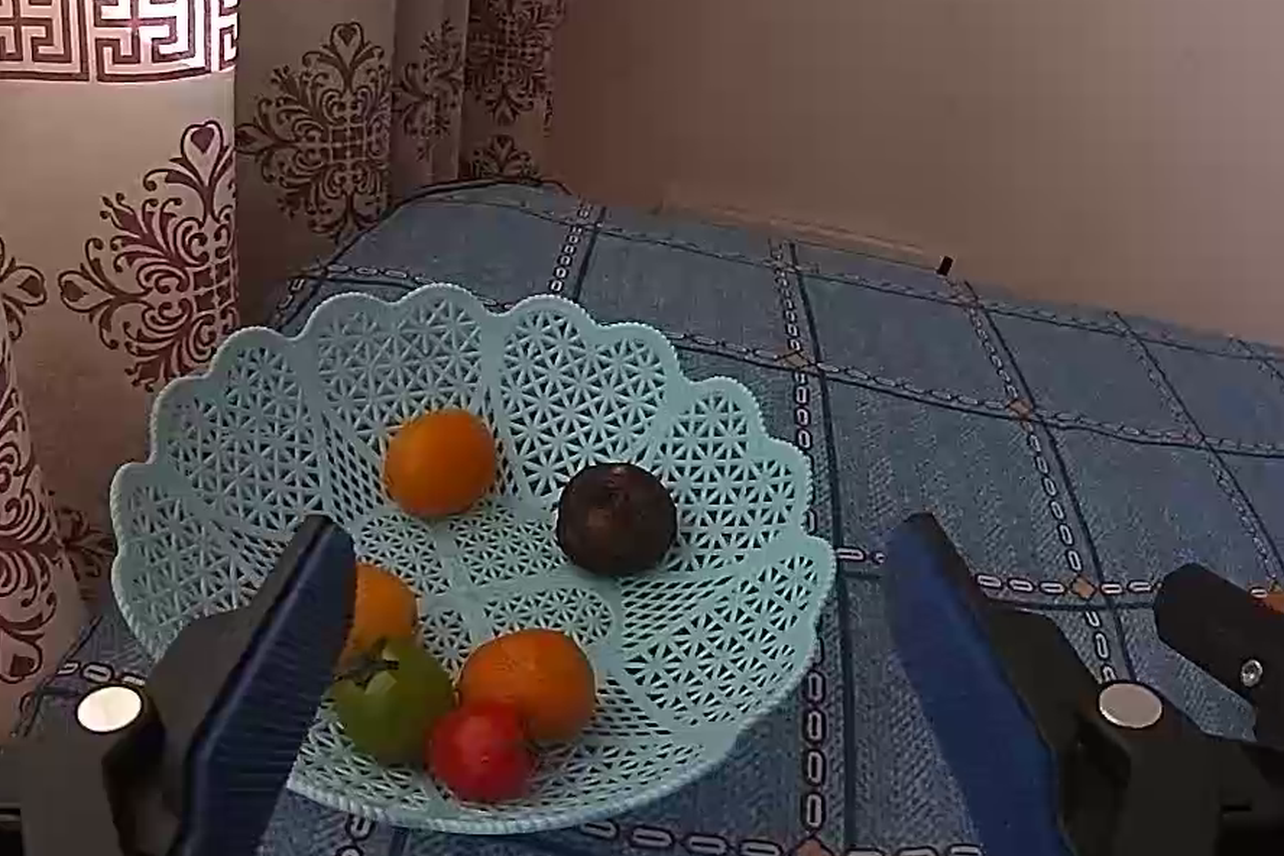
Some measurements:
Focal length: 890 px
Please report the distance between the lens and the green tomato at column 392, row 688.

0.209 m.

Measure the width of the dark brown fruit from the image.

0.040 m.

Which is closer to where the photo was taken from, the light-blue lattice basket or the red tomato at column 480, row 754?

The red tomato.

